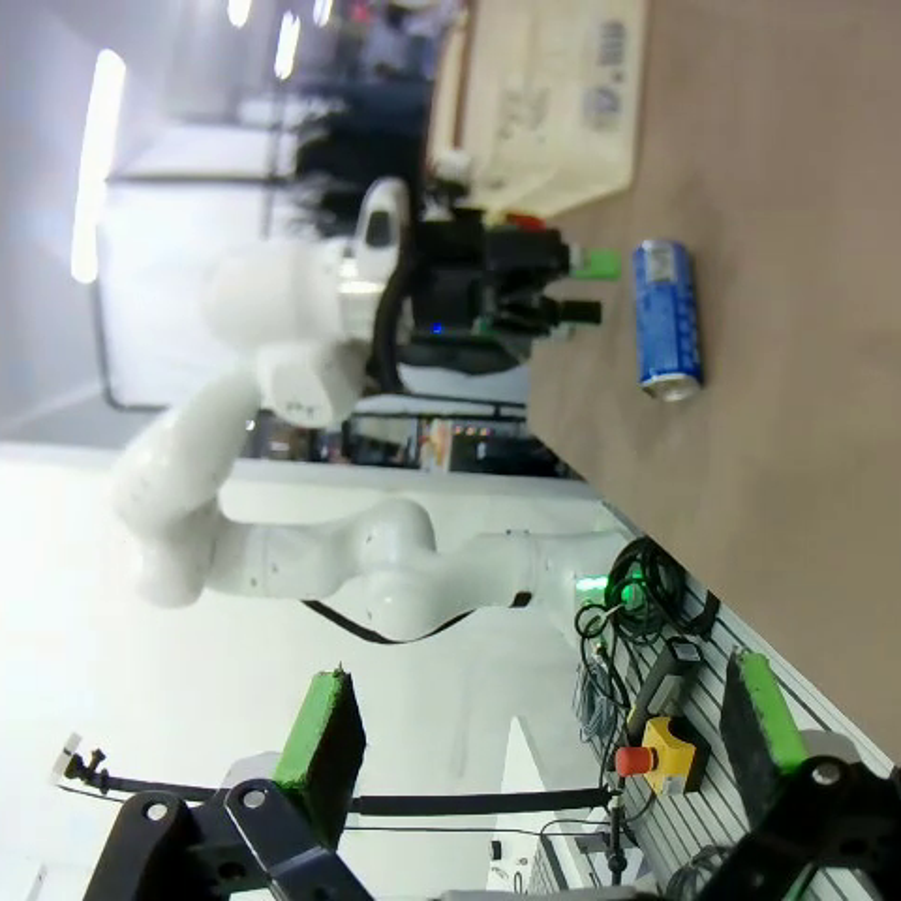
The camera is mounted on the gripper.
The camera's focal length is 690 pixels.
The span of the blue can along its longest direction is 5.5 in.
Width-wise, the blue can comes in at 2.0 in.
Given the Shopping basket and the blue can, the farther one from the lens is the Shopping basket.
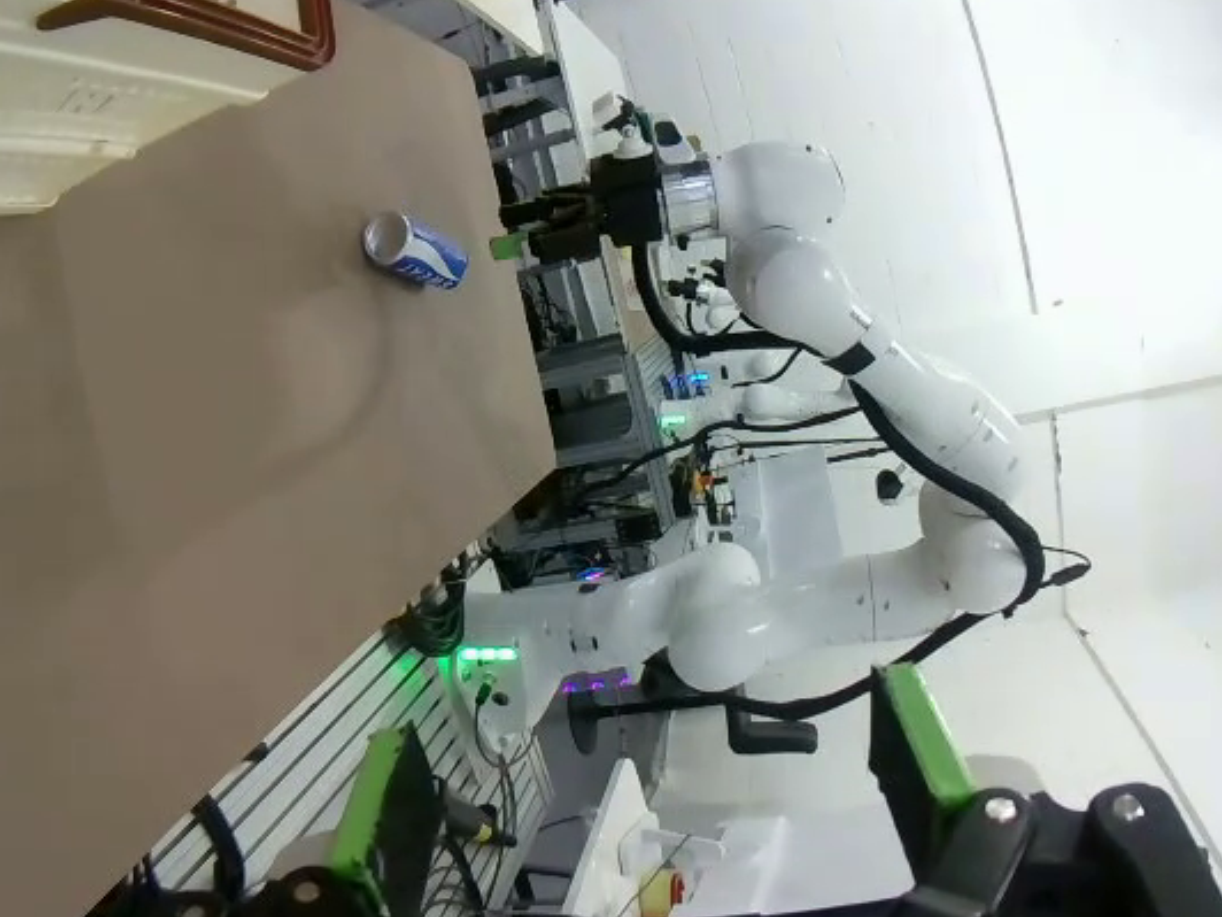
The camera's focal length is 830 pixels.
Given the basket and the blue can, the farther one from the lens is the blue can.
